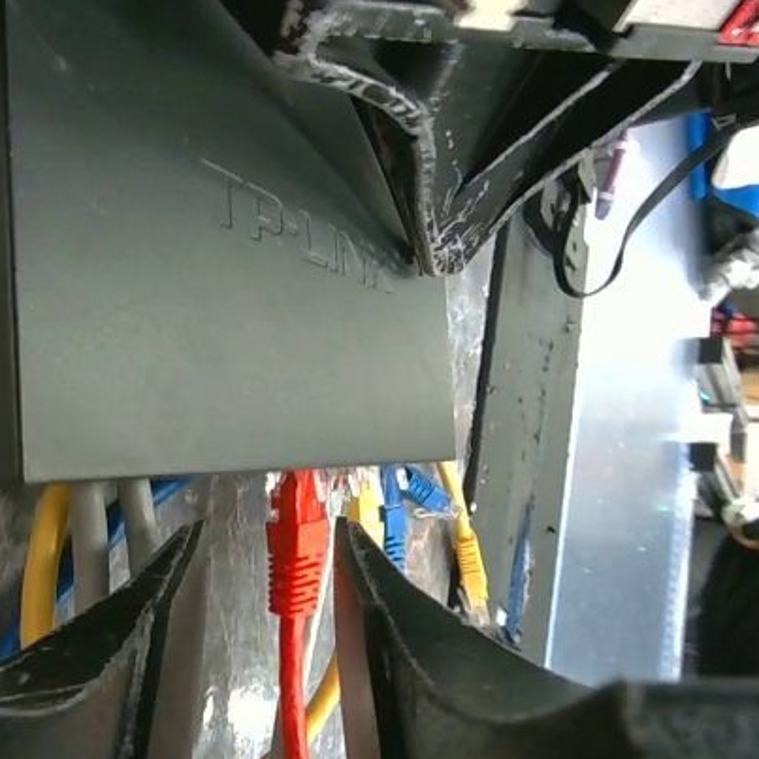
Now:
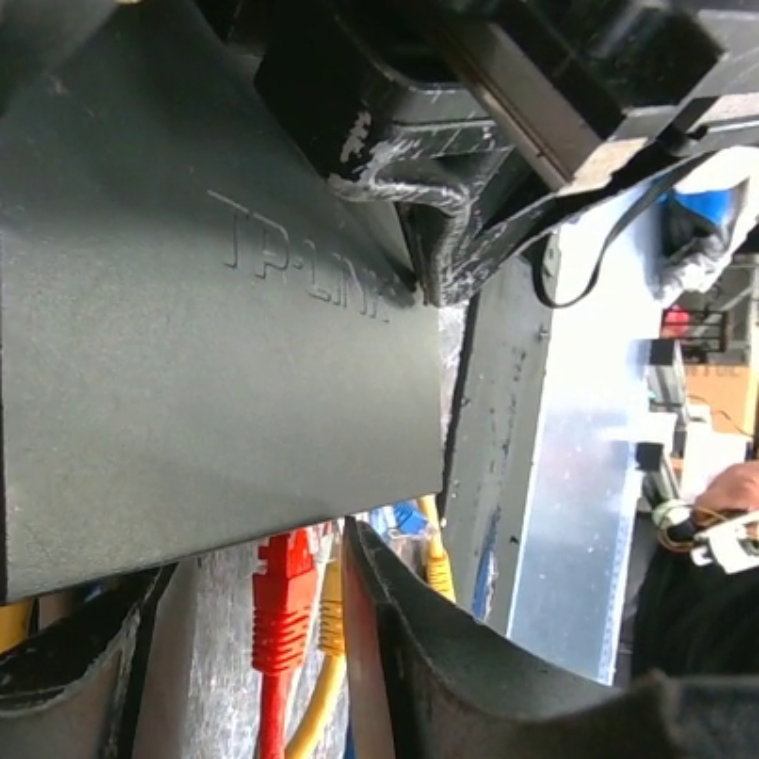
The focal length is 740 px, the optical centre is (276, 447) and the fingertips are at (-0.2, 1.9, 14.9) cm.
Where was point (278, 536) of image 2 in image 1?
[286, 482]
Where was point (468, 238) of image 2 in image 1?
[449, 191]
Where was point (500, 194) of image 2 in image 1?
[475, 143]
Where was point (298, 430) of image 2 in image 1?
[296, 380]
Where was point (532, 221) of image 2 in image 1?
[516, 180]
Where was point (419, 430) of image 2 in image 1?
[426, 395]
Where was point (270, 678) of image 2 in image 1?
[287, 621]
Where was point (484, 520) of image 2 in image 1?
[518, 508]
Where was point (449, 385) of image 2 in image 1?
[471, 372]
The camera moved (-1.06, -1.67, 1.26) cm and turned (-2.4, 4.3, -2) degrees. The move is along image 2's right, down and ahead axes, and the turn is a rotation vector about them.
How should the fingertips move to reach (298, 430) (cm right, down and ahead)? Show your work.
Same point in image 1: (296, 380)
Lens distortion: small
With the camera's turn undone = (296, 380) rotated by (2.4, -4.3, 2) degrees = (243, 348)
Shift in y = 348 - 430 = -82 px
Pixels from centre = 348 - 447 = -99 px
Depth = (focal length × move down - pixels from centre × move ahead) / shift = (740 × (-1.67) - (-99) × 1.26) / (-82) = (-1235.8 - (-124.74)) / (-82) = -1111.06 / (-82) = 13.5 cm
Right of the camera = (x - centre x) × depth / focal length = (298 - 276) × 13.5 / 740 = 0.4 cm
Down from the camera = (y - centre y) × depth / focal length = (430 - 447) × 13.5 / 740 = -0.3 cm
Offset = (right, down, depth) - fingertips = (0.4, -0.3, 13.5) - (-0.2, 1.9, 14.9) = (0.6, -2.2, -1.4) cm
Is that point where the fingertips would close? no
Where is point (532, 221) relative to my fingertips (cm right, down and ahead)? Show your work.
Same point in image 1: (516, 180)
Lens distortion: small
With the camera's turn undone = (516, 180) rotated by (2.4, -4.3, 2) degrees = (469, 158)
Shift in x = 469 - 532 = -63 px
Pixels from centre = 469 - 276 = 193 px
Depth = (focal length × move right - pixels from centre × move ahead) / shift = (740 × (-1.06) - 193 × 1.26) / (-63) = (-784.4 - 243.18) / (-63) = -1027.58 / (-63) = 16.3 cm
Right of the camera = (x - centre x) × depth / focal length = (532 - 276) × 16.3 / 740 = 5.6 cm
Down from the camera = (y - centre y) × depth / focal length = (221 - 447) × 16.3 / 740 = -5.0 cm
Offset = (right, down, depth) - fingertips = (5.6, -5.0, 16.3) - (-0.2, 1.9, 14.9) = (5.8, -6.9, 1.4) cm
Is that point where the fingertips would close? no
